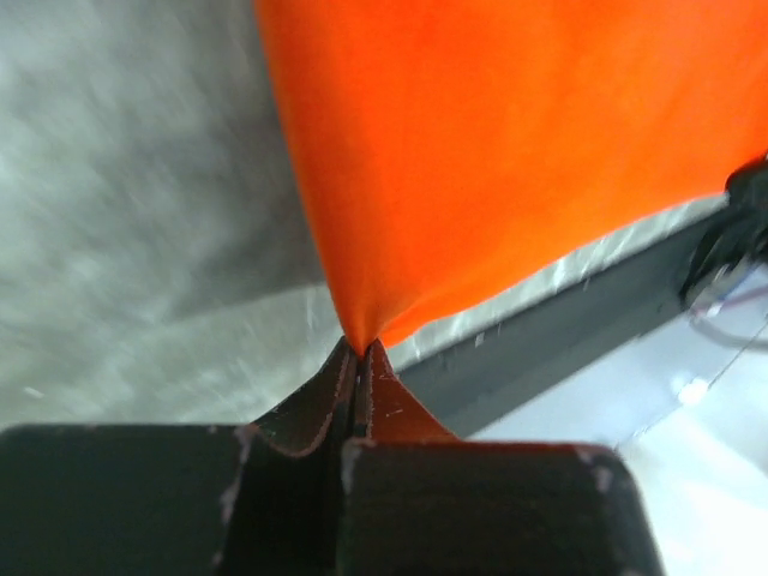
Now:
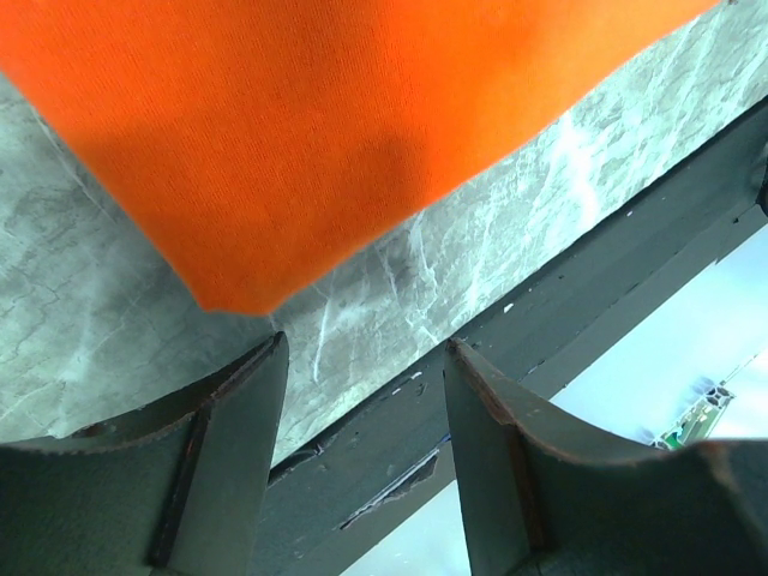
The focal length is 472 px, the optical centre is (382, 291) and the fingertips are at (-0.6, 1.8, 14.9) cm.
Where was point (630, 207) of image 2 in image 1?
[587, 282]
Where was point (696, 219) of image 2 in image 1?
[632, 301]
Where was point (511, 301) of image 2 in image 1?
[482, 336]
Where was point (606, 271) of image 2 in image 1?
[557, 330]
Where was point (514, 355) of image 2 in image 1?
[471, 382]
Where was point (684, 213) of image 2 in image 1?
[624, 294]
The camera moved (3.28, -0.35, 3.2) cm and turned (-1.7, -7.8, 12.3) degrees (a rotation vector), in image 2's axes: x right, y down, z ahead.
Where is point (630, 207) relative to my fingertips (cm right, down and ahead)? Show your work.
Match in image 1: (587, 282)
Lens distortion: small
Without the rotation = (587, 282) rotated by (1.7, 7.8, -12.3) degrees = (660, 213)
Parallax in x = 660 - 630 = 30 px
Pixels from centre = 660 - 382 = 278 px
Depth = (focal length · move right - pixels from centre · move ahead) / parallax = (472 · 3.28 - 278 · 3.2) / 30 = (1548.16 - 889.6) / 30 = 658.56 / 30 = 22.0 cm
Right of the camera ≈ 11.7 cm
Down from the camera ≈ -4.0 cm
Offset = (right, down, depth) - fingertips = (11.7, -4.0, 22.0) - (-0.6, 1.8, 14.9) = (12.3, -5.8, 7.1) cm
Between the fingers? no
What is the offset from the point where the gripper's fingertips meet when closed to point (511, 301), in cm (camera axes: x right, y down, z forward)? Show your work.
Match in image 1: (482, 336)
Lens distortion: small
Without the rotation = (482, 336) rotated by (1.7, 7.8, -12.3) degrees = (557, 293)
Parallax in x = 557 - 511 = 46 px
Pixels from centre = 557 - 382 = 175 px
Depth = (focal length · move right - pixels from centre · move ahead) / parallax = (472 · 3.28 - 175 · 3.2) / 46 = (1548.16 - 560) / 46 = 988.16 / 46 = 21.5 cm
Right of the camera = (x - centre x) · depth / focal length = (511 - 382) · 21.5 / 472 = 5.9 cm
Down from the camera = (y - centre y) · depth / focal length = (301 - 291) · 21.5 / 472 = 0.5 cm
Offset = (right, down, depth) - fingertips = (5.9, 0.5, 21.5) - (-0.6, 1.8, 14.9) = (6.5, -1.3, 6.6) cm
Between the fingers? no
